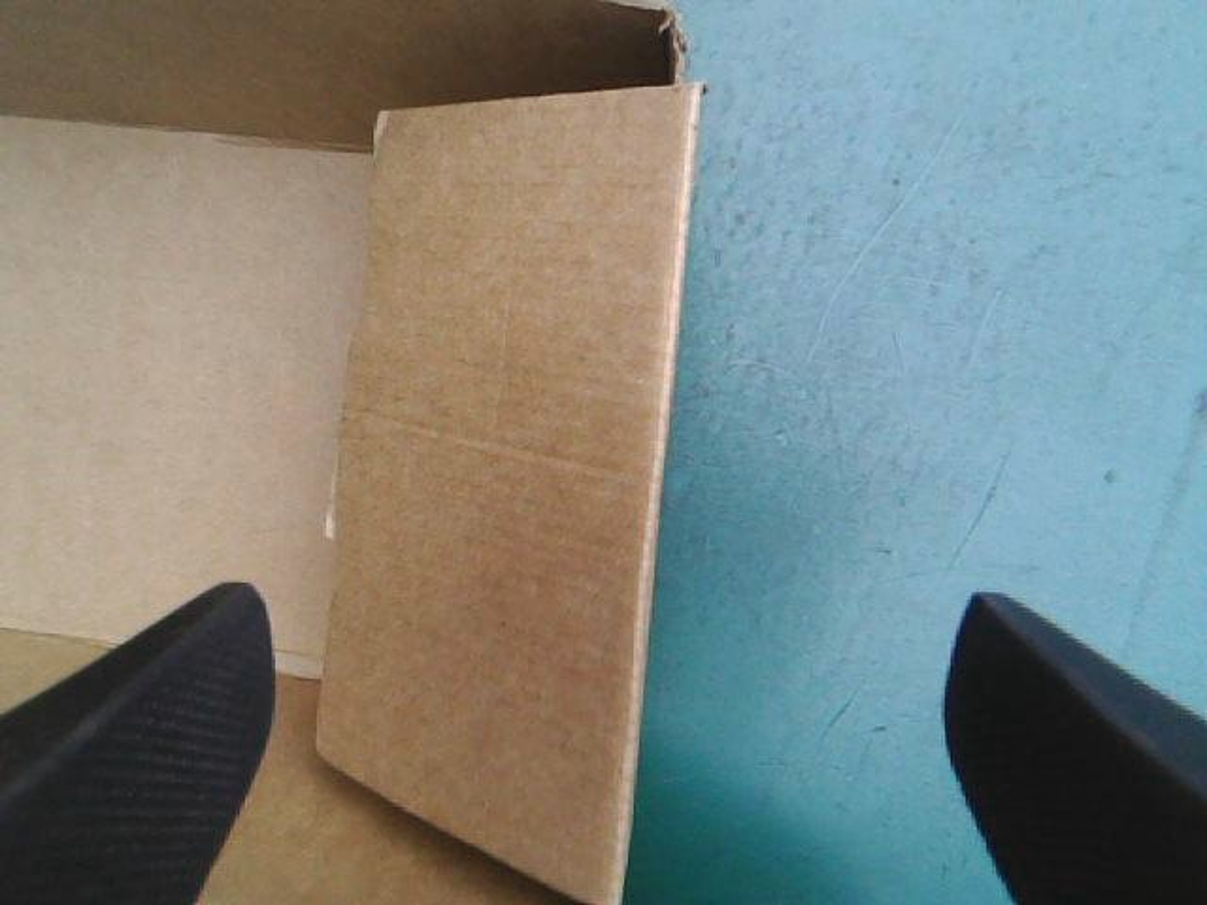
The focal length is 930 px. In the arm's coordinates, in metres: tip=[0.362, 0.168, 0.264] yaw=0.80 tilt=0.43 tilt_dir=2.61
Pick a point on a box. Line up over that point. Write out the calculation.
Box: pixel (421, 293)
Spot straight below the gripper: (636, 595)
Gap right in the image ≈ -0.053 m
Gap up in the image ≈ 0.063 m
Image right, in the arm's axes = (cos(yaw), sin(yaw)) = (cos(0.80), sin(0.80)) = (0.697, 0.717)
Image up, in the arm's axes = (-sin(yaw), cos(yaw)) = (-0.717, 0.697)
Move = gap right × image right + gap up × image up = -0.053 × (0.697, 0.717) + 0.063 × (-0.717, 0.697) = (-0.082, 0.006) m
New position = tip + move = (0.362, 0.168) + (-0.082, 0.006) = (0.280, 0.174) m
Distance to move = √((-0.082)² + 0.006²) = 0.082 m
Lined up to begin with (within 0.02 m)? 0.082 ≥ 0.02, so no
